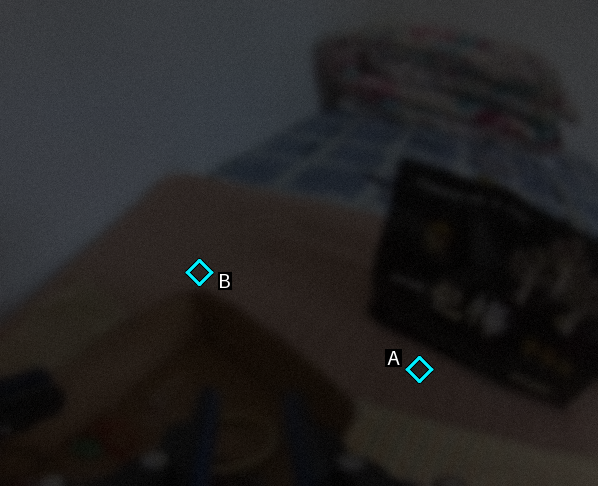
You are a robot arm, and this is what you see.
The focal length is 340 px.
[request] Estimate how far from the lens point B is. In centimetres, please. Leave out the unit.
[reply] 37.0
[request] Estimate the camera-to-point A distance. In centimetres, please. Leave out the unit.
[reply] 26.8
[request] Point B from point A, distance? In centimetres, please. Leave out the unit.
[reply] 25.3
